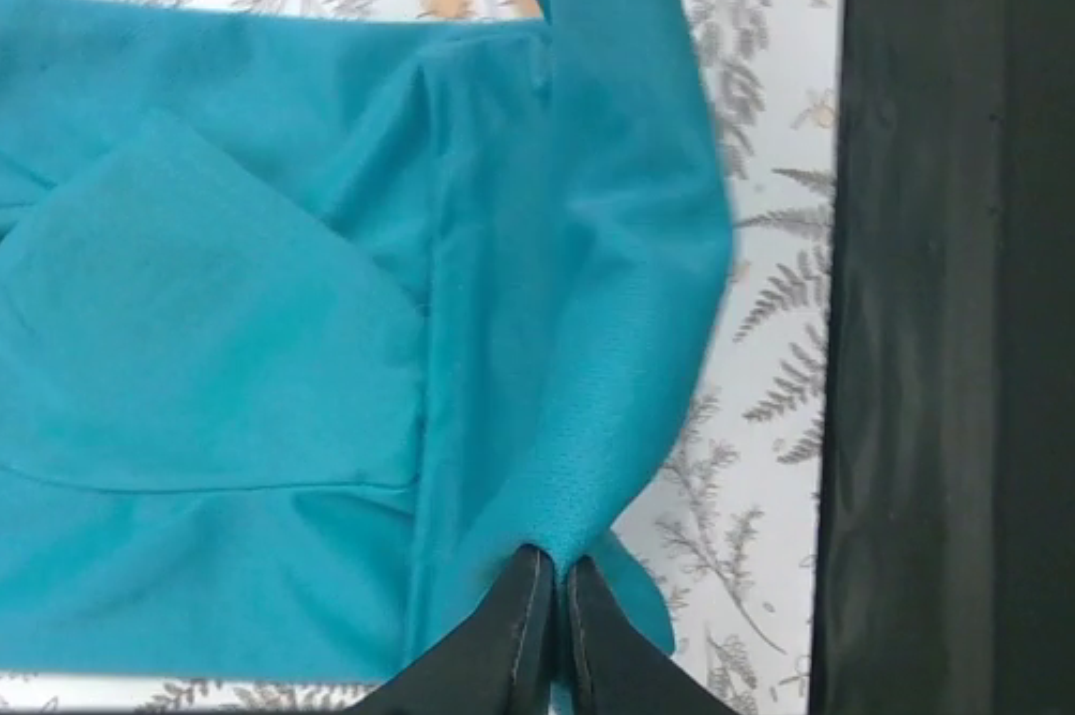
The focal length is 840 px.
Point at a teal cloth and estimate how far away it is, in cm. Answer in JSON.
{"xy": [294, 317], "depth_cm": 28.0}
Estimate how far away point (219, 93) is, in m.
0.291
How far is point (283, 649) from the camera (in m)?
0.270
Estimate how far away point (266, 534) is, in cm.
27.1
